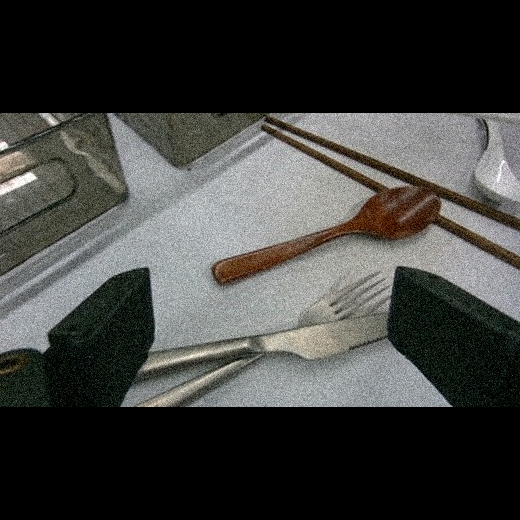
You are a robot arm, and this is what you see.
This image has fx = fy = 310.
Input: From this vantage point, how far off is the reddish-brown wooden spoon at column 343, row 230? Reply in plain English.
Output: The reddish-brown wooden spoon at column 343, row 230 sits about 0.228 metres away.
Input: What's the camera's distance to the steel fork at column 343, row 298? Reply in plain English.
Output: Around 0.212 metres.
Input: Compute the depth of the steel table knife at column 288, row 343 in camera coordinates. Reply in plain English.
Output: Around 0.180 metres.
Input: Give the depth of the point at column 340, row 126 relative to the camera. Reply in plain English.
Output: Close to 0.295 metres.
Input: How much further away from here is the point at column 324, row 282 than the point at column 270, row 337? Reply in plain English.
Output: My estimate is 0.035 metres.
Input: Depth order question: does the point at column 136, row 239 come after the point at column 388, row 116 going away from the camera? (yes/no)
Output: No.
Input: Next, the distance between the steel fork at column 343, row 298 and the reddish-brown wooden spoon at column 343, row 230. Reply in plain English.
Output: About 0.050 metres, straight-line.
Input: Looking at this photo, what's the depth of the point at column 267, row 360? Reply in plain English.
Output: 0.186 metres from the camera.
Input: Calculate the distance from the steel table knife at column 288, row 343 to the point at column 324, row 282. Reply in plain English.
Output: Around 0.056 metres, point to point.
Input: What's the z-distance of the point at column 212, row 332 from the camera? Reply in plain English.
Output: Estimated at 0.188 metres.
